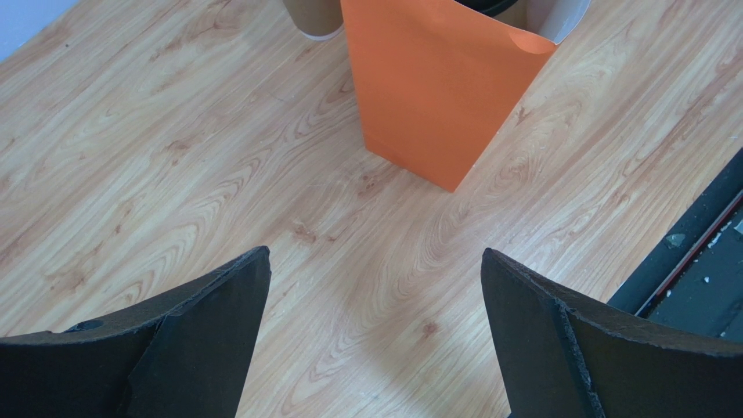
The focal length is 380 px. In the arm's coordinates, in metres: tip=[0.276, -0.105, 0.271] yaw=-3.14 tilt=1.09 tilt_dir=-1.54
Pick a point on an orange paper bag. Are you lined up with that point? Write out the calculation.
Orange paper bag: pixel (447, 65)
Where the gripper would land if lowered straight down: (387, 282)
Gap right in the picture ≈ 0.036 m
Gap up in the picture ≈ 0.110 m
Picture right, in the arm's axes = (cos(yaw), sin(yaw)) = (cos(-3.14), sin(-3.14)) = (-1.000, -0.002)
Picture up, in the arm's axes = (-sin(yaw), cos(yaw)) = (0.002, -1.000)
Move = gap right * picture right + gap up * picture up = 0.036 * (-1.000, -0.002) + 0.110 * (0.002, -1.000) = (-0.036, -0.110) m
Target = tip + move = (0.276, -0.105) + (-0.036, -0.110) = (0.240, -0.215) m
Length of the move = sqrt((-0.036)^2 + (-0.110)^2) = 0.116 m
Lined up (within 0.02 m)? 0.116 >= 0.02, so no
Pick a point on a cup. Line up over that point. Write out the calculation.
Cup: pixel (318, 18)
Where the gripper would land if lowered straight down: (387, 282)
Gap right in the picture ≈ -0.077 m
Gap up in the picture ≈ 0.283 m
Picture right, in the arm's axes = (cos(yaw), sin(yaw)) = (cos(-3.14), sin(-3.14)) = (-1.000, -0.002)
Picture up, in the arm's axes = (-sin(yaw), cos(yaw)) = (0.002, -1.000)
Move = gap right * picture right + gap up * picture up = -0.077 * (-1.000, -0.002) + 0.283 * (0.002, -1.000) = (0.078, -0.283) m
Target = tip + move = (0.276, -0.105) + (0.078, -0.283) = (0.354, -0.388) m
Length of the move = sqrt(0.078^2 + (-0.283)^2) = 0.294 m
Lined up already (within 0.02 m)? 0.294 >= 0.02, so no
